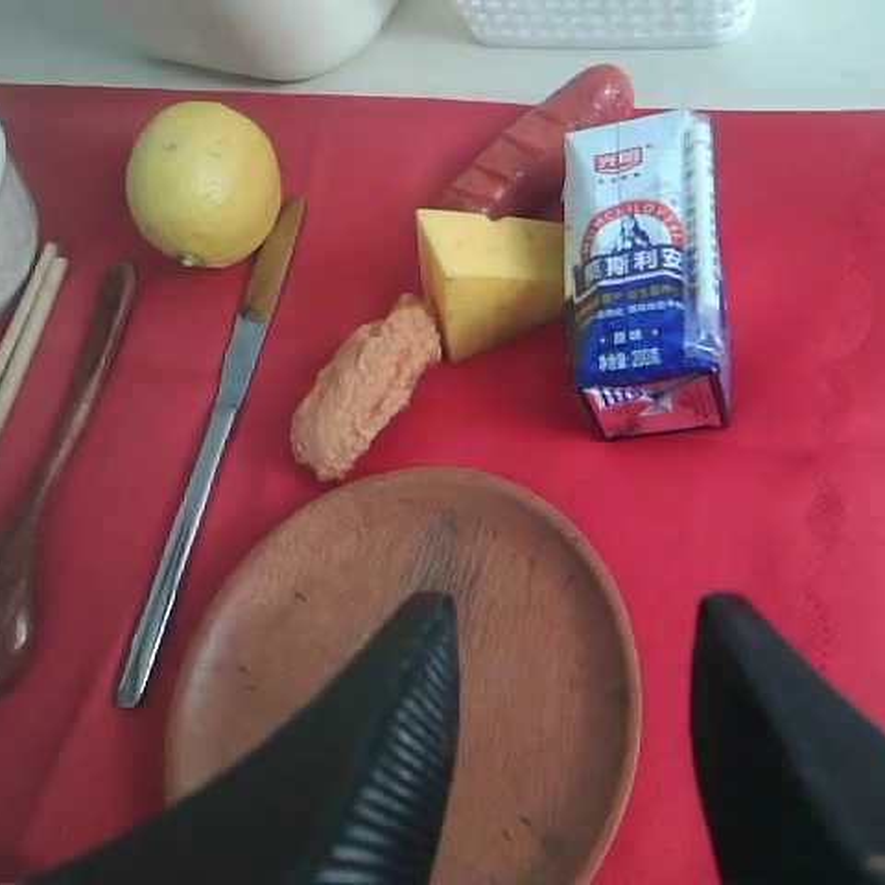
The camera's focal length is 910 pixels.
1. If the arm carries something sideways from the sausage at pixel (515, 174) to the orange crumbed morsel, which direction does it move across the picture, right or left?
Left
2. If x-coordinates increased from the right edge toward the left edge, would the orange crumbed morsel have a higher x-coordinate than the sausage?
Yes
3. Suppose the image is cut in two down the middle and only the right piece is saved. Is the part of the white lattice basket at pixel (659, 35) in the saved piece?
Yes
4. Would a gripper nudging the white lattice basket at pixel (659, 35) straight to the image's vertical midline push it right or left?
Left
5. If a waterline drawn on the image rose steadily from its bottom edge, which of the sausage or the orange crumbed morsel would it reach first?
The orange crumbed morsel
